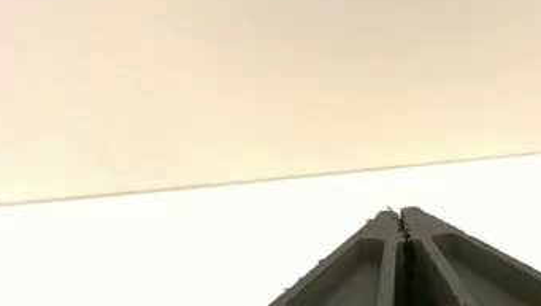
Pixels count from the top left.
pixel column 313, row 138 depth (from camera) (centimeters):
77.7
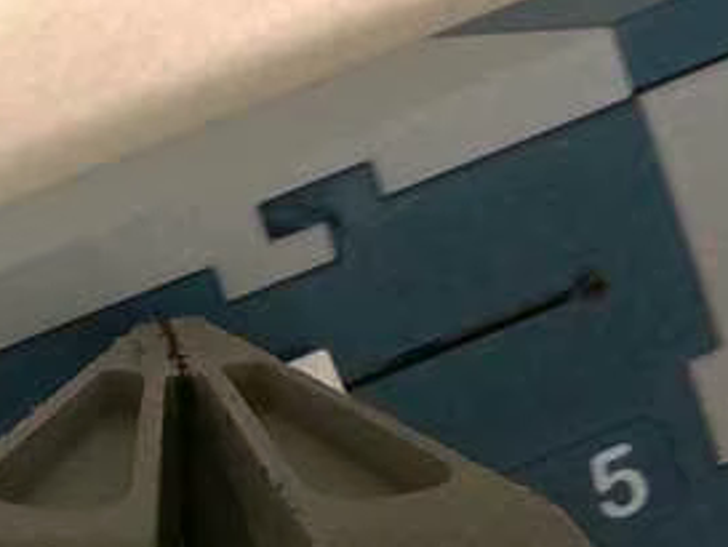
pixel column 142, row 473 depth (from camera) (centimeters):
9.5
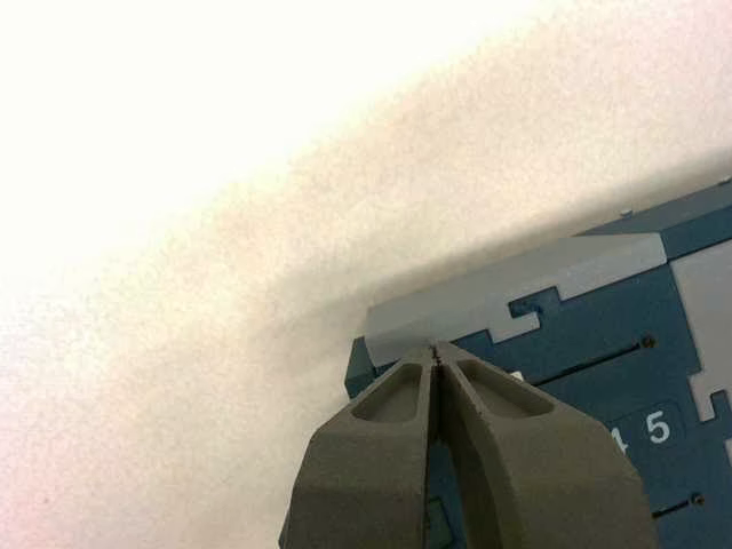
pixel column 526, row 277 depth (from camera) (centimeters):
15.9
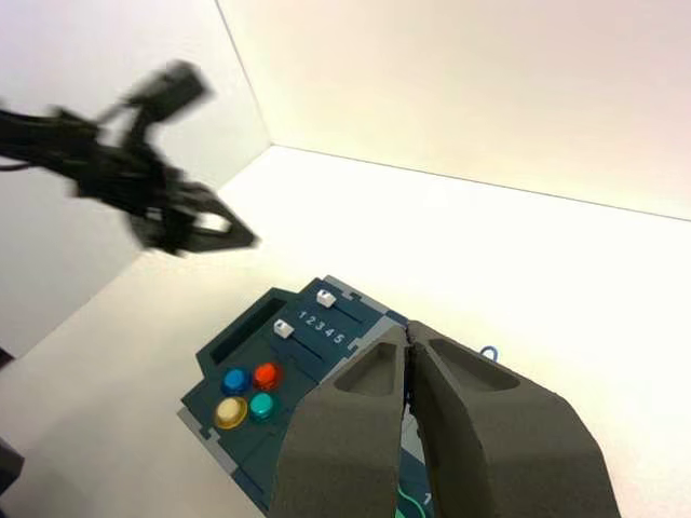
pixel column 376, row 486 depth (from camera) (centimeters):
6.9
